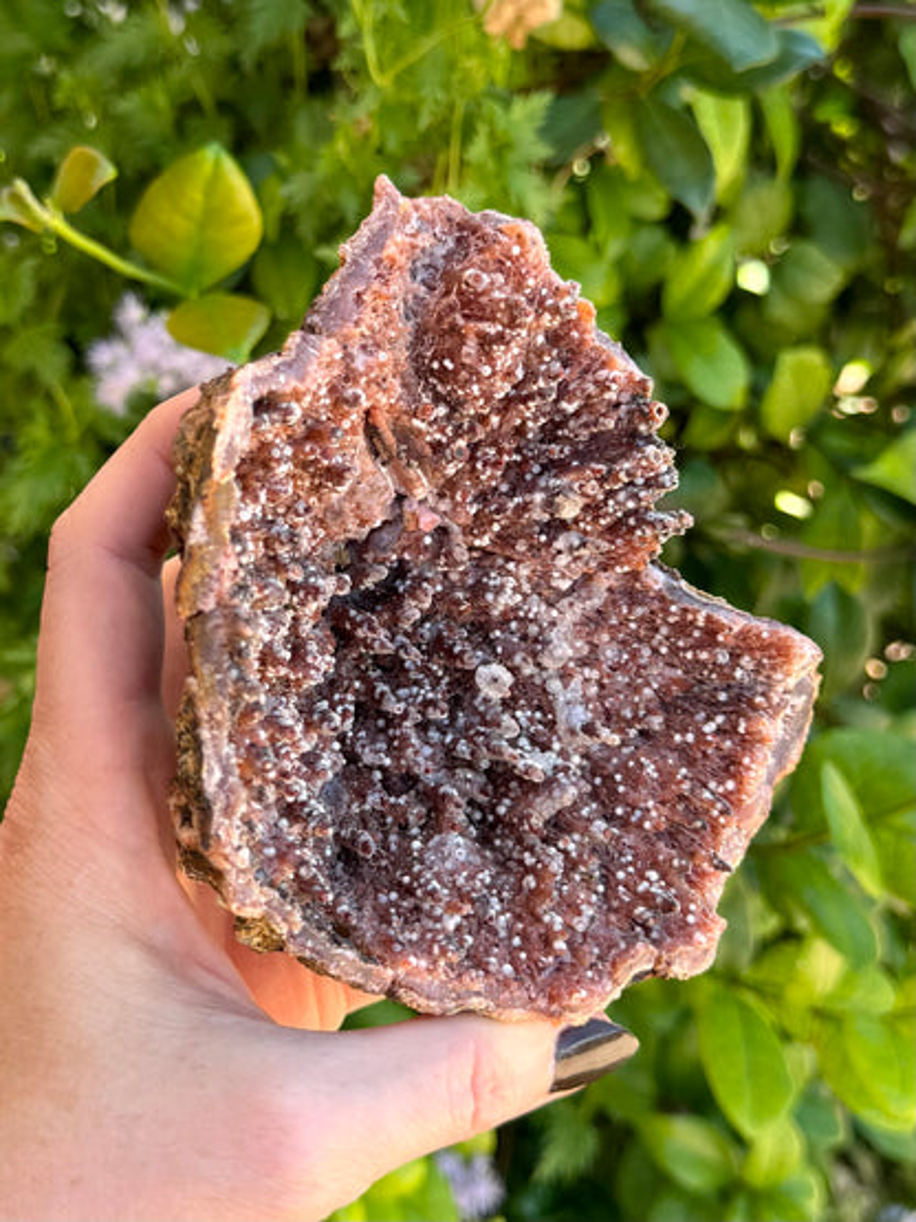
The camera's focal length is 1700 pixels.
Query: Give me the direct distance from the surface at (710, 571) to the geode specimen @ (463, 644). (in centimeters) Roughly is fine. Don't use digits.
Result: Fourteen centimetres.
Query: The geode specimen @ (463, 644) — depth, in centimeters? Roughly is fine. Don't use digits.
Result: Twenty-nine centimetres.
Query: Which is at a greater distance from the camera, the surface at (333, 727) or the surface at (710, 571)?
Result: The surface at (710, 571).
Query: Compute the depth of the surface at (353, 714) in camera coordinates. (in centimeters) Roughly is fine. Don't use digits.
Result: Twenty-eight centimetres.
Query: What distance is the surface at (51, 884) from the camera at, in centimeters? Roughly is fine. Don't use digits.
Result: Twenty-seven centimetres.
